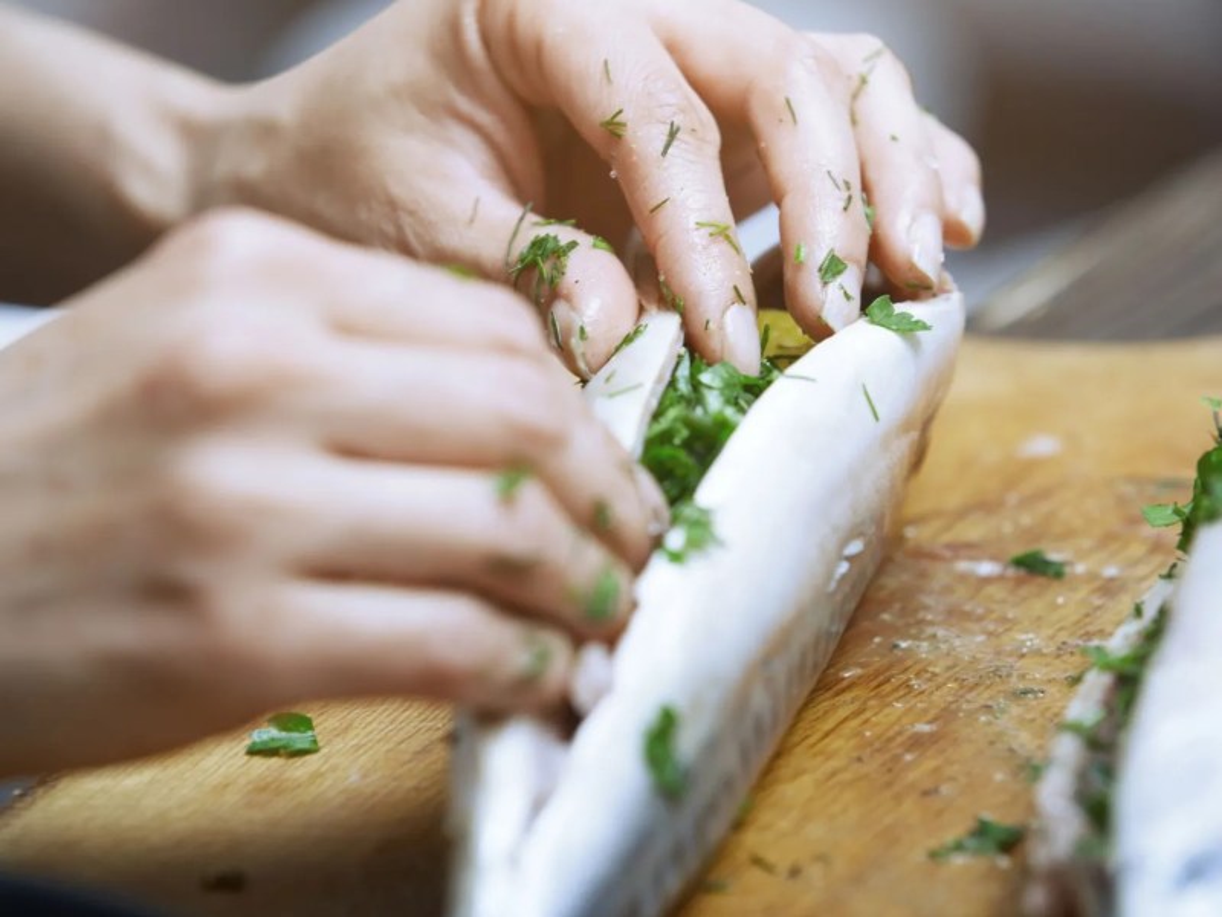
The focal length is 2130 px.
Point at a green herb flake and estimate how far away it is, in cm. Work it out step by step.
Pixel: (981, 841)
Edges: (929, 853), (1025, 830)
Size in the image = √((1025 − 929)² + (853 − 830)²) = 99 px
Physical size ≈ 1.7 cm
Depth = focal length × physical size / size in the image = 2130 × 1.7 / 99 = 36.6 cm
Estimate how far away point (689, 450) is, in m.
0.385
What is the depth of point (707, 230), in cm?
41.8
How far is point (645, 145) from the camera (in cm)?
43.2
